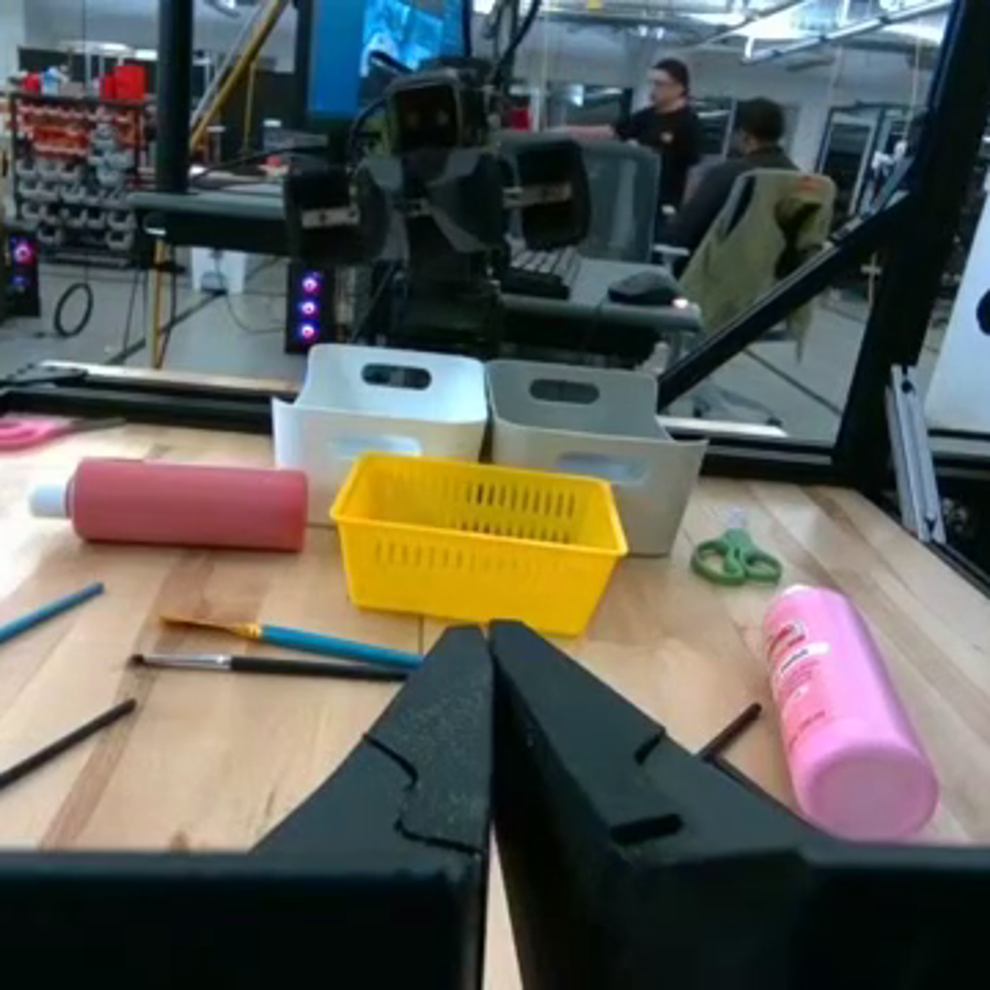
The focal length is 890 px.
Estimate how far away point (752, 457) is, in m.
0.745
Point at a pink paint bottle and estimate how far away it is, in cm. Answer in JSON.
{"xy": [859, 760], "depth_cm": 32.3}
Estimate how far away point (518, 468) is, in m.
0.551
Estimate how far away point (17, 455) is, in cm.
65.1
